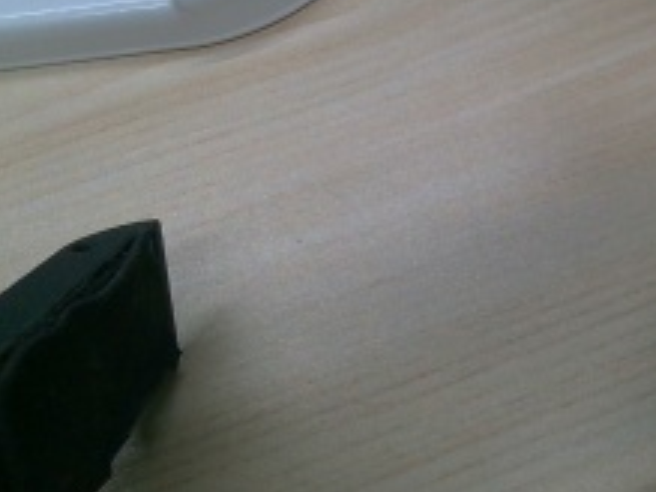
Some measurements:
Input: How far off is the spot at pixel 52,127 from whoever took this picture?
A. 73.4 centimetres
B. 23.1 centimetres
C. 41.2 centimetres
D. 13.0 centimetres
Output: D
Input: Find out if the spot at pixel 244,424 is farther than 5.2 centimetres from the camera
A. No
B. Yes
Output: B
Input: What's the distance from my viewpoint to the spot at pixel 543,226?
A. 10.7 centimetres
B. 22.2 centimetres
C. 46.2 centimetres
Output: A
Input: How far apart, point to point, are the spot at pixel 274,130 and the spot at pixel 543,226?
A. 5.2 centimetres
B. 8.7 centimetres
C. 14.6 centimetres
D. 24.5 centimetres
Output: A
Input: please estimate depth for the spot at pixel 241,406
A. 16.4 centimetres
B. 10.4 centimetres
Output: B
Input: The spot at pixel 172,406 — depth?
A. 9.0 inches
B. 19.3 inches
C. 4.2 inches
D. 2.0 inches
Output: C
